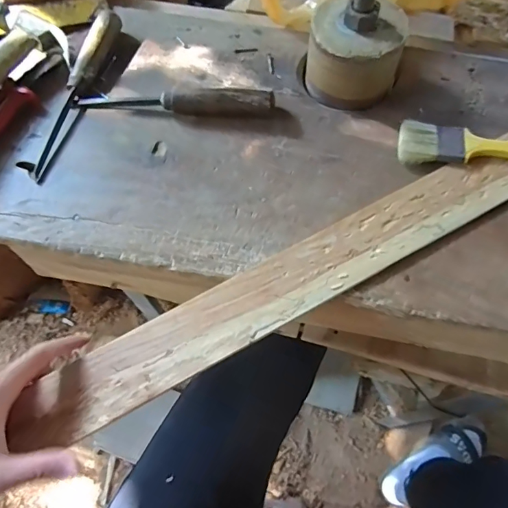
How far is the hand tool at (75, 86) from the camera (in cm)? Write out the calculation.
Edges: (114, 12), (29, 173)
Actual size across the line of sight ≈ 21.1 cm
Apparent size = √((114 − 29)² + (173 − 12)²) = 182 px
Focal length ≈ 440 px
Distance from the camera = focal length × actual size ÷ apparent size = 440 × 21.1 ÷ 182 = 51.0 cm
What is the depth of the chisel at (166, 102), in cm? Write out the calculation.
Edges: (72, 102), (275, 102)
Actual size across the line of sight ≈ 22.8 cm
Apparent size = 275 − 72 = 203 px
Distance from the camera = focal length × actual size ÷ apparent size = 440 × 22.8 ÷ 203 = 49.4 cm
